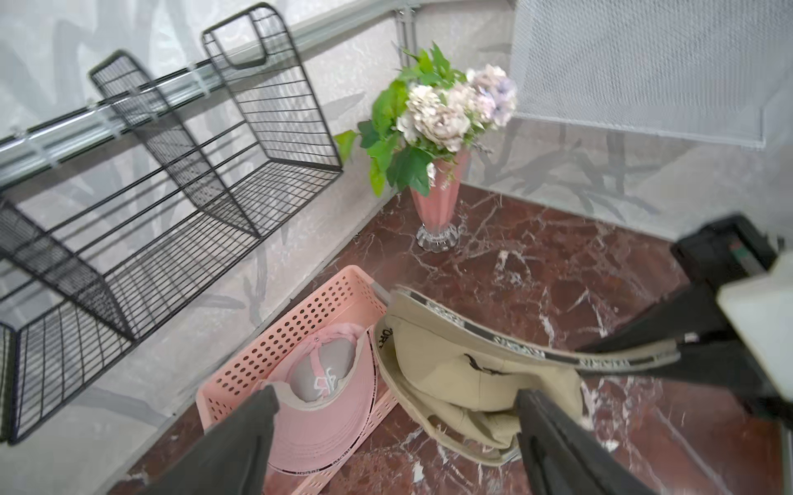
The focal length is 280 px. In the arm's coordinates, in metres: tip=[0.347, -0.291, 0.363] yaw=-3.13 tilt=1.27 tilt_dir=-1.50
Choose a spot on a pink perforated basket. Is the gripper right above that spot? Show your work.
Pink perforated basket: pixel (300, 317)
Going straight down, the gripper lands: below the picture
Error right in the picture ≈ -0.218 m
Error up in the picture ≈ 0.230 m
Picture right, in the arm's axes = (cos(yaw), sin(yaw)) = (cos(-3.13), sin(-3.13)) = (-1.000, -0.012)
Picture up, in the arm's axes = (-sin(yaw), cos(yaw)) = (0.012, -1.000)
Move = error right × picture right + error up × picture up = -0.218 × (-1.000, -0.012) + 0.230 × (0.012, -1.000) = (0.221, -0.227) m
New position = tip + move = (0.347, -0.291) + (0.221, -0.227) = (0.568, -0.518) m
Distance to move = √(0.221² + (-0.227)²) = 0.317 m
Lined up (within 0.02 m)? 0.317 ≥ 0.02, so no
